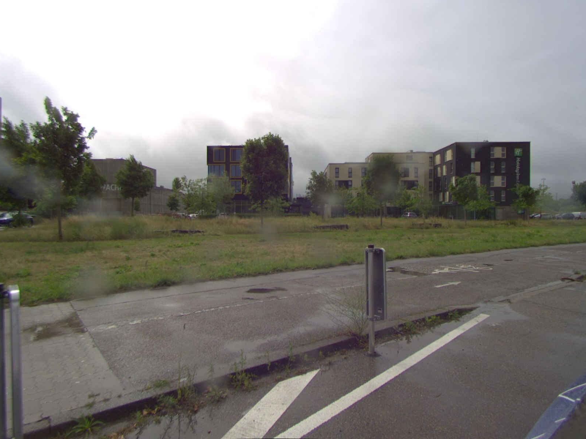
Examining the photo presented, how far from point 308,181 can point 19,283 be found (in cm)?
4131

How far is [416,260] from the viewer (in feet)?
35.5

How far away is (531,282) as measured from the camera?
7.96 meters

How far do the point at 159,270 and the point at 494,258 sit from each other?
993 cm

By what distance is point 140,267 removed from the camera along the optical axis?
8.65m

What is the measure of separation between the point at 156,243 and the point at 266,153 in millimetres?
11760

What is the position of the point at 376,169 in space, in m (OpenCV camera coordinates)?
(7.20, -4.16, 31.72)

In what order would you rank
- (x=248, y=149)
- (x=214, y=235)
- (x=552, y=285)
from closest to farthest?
(x=552, y=285), (x=214, y=235), (x=248, y=149)

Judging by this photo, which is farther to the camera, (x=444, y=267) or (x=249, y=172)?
(x=249, y=172)

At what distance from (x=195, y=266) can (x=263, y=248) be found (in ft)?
16.6

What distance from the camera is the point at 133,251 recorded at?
37.9ft

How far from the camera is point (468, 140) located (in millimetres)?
79044

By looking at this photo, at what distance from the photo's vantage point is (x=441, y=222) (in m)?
36.7

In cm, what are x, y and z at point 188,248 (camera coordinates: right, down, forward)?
(-392, 106, 1341)

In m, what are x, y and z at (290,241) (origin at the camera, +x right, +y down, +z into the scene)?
(-0.11, 0.98, 17.01)

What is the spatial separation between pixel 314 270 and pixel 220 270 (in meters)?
2.22

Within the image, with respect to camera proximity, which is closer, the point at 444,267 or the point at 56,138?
the point at 444,267

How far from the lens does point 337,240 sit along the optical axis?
18346mm

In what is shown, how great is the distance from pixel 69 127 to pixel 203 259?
43.5 feet

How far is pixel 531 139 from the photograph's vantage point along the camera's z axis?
259ft

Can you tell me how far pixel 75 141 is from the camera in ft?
59.7

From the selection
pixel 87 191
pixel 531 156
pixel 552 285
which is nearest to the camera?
pixel 552 285
